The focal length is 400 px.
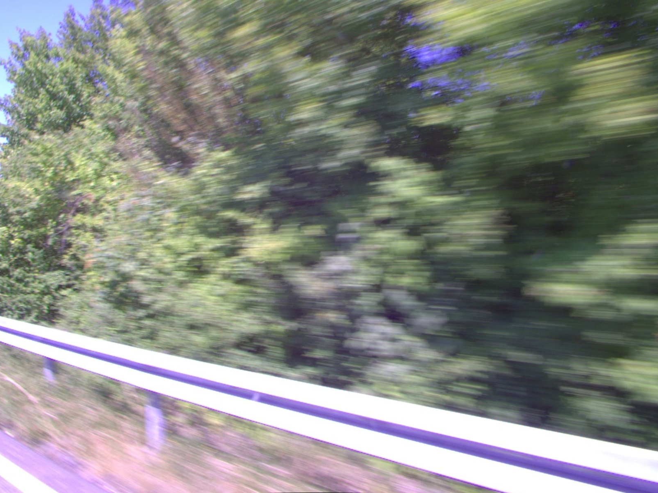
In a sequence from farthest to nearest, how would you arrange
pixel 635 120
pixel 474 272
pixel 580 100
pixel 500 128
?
1. pixel 474 272
2. pixel 500 128
3. pixel 580 100
4. pixel 635 120

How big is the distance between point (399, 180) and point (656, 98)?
157 cm

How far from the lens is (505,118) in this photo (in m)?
2.32

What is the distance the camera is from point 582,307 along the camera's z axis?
2060mm

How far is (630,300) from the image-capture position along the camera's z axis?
2.24 m

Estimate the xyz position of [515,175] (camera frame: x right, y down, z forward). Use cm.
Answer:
(135, -49, 298)

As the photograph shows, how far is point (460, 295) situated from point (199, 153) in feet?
14.3

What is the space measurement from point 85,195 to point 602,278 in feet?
29.5

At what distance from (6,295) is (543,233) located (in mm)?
9734

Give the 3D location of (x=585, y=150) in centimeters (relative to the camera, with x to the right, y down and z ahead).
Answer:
(126, -45, 204)

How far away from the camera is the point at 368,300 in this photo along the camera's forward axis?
3.26 metres

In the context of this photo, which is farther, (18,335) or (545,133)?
(18,335)

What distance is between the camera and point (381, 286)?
3260 mm

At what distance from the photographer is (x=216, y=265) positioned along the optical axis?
516cm

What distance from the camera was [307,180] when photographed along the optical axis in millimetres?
4706

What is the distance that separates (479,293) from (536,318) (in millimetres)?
589

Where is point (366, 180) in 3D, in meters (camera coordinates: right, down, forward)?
(0.36, -0.63, 4.00)

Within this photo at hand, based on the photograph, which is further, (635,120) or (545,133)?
(545,133)

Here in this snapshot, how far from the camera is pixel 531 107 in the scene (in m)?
2.08

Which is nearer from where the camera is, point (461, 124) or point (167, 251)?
point (461, 124)

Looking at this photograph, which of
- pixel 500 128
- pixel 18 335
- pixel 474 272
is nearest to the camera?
pixel 500 128

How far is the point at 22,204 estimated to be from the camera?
8707 mm

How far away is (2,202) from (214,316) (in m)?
7.37
